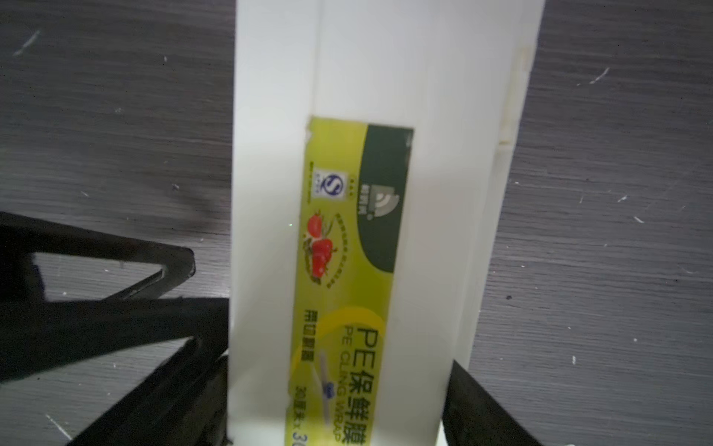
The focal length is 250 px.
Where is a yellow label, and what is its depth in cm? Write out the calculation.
Pixel: (357, 154)
Edge pixels: (296, 280), (390, 292)
Apparent size = √((390 − 296)² + (292 − 280)²) = 95 px
Actual size ≈ 2.7 cm
Distance = focal length × actual size ÷ apparent size = 250 × 2.7 ÷ 95 = 7.1 cm
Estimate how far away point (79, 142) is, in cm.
15.8
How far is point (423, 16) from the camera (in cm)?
6.1
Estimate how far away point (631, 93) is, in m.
0.14
